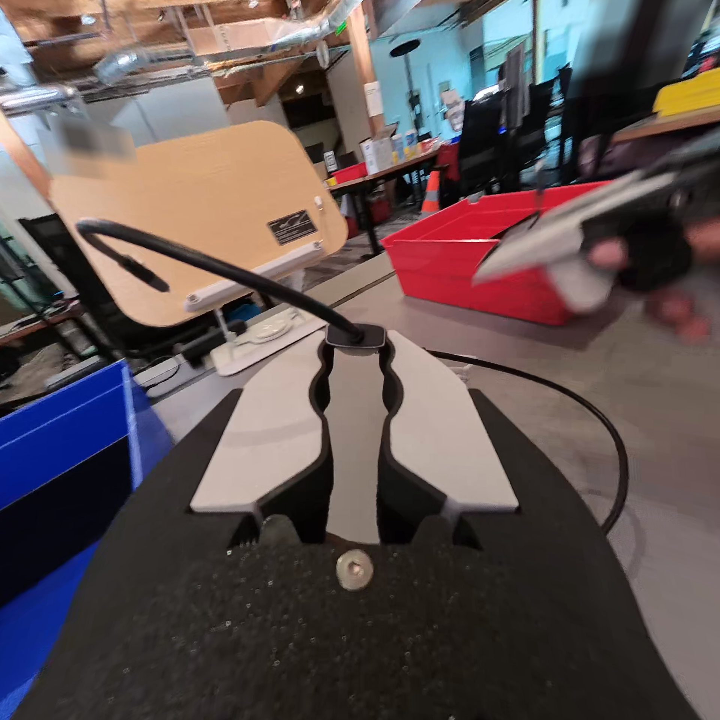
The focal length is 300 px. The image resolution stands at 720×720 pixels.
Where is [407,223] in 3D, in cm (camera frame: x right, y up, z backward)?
(68.0, 193.7, -429.4)

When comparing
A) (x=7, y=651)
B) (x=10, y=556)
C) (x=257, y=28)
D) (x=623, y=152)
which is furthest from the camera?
(x=257, y=28)

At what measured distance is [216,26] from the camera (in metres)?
4.027

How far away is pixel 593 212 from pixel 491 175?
10.616ft

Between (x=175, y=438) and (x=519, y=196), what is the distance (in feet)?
2.022

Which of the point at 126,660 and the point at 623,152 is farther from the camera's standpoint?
the point at 623,152

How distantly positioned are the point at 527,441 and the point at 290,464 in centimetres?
5.9

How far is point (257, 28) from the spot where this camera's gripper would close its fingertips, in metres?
6.372

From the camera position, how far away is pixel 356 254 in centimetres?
371.5

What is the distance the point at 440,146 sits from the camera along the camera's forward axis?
2652mm

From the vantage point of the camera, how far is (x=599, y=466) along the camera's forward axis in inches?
8.09

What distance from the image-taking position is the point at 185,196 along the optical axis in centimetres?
42.0

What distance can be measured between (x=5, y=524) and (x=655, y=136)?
2.282 metres

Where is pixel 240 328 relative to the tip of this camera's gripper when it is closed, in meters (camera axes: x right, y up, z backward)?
(-0.237, 0.053, -0.461)

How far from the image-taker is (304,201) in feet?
1.575

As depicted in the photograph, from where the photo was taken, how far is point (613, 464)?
0.667 feet

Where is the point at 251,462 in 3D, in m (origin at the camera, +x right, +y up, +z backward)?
(-0.025, -0.024, -0.071)

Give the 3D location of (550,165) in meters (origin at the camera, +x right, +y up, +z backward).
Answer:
(2.280, 2.329, -3.618)

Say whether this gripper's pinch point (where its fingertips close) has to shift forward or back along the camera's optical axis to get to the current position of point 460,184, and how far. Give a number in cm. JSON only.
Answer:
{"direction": "forward", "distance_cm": 249.5}

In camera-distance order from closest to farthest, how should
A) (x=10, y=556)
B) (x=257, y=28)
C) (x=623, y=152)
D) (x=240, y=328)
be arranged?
1. (x=10, y=556)
2. (x=240, y=328)
3. (x=623, y=152)
4. (x=257, y=28)

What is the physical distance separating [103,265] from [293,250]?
0.239m

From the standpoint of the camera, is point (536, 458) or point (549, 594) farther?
point (536, 458)

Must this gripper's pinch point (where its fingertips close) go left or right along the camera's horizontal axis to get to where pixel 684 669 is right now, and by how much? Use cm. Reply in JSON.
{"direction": "right", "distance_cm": 13.8}

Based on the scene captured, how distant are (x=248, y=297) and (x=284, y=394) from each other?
2.320m

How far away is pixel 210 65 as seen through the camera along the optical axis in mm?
4627

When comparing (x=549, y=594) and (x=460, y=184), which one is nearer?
(x=549, y=594)

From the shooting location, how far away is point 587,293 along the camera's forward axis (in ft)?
0.618
